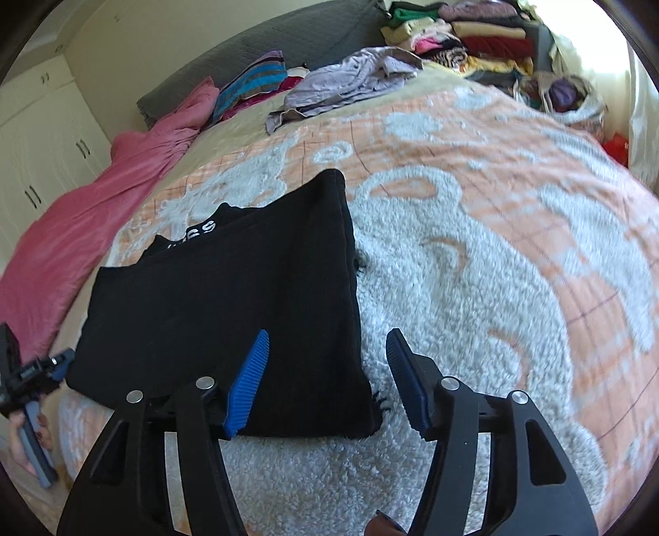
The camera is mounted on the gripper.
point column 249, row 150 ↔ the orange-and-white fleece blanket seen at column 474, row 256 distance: 51.5 cm.
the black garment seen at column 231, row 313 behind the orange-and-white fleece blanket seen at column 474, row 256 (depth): 2.7 cm.
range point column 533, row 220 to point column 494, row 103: 35.8 cm.
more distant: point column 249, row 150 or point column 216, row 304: Point column 249, row 150.
